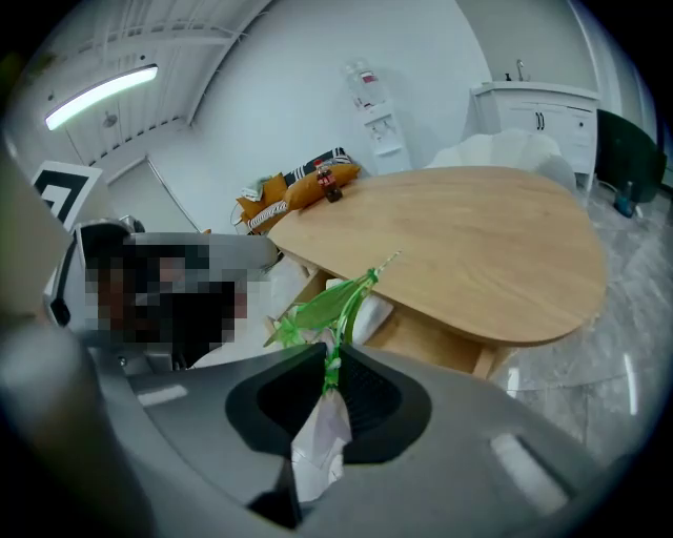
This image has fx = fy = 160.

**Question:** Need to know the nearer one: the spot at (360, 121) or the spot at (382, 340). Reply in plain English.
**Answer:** Pretty sure it's the spot at (382, 340).

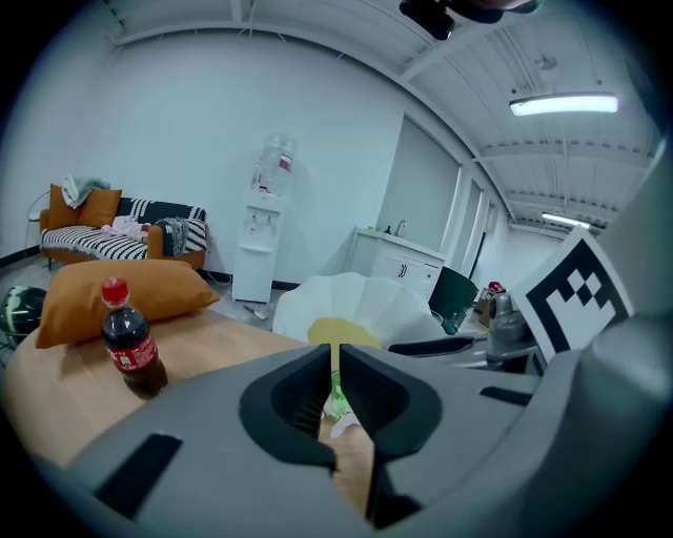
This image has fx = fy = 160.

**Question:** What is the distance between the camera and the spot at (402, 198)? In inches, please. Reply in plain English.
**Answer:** Roughly 70.1 inches from the viewpoint.

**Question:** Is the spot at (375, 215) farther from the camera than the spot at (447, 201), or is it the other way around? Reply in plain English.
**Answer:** The spot at (447, 201) is deeper.

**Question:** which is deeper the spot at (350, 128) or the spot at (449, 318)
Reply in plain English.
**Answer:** The spot at (449, 318).

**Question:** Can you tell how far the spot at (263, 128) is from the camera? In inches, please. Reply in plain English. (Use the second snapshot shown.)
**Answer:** The spot at (263, 128) sits about 40.3 inches away.

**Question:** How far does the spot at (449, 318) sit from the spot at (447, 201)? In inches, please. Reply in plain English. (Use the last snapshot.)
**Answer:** Estimated: 70.4 inches.

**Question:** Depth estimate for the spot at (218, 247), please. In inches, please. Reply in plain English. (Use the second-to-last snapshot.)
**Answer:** Close to 3.1 inches.

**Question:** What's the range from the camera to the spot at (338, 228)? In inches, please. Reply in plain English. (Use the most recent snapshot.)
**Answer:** The spot at (338, 228) sits about 60.6 inches away.

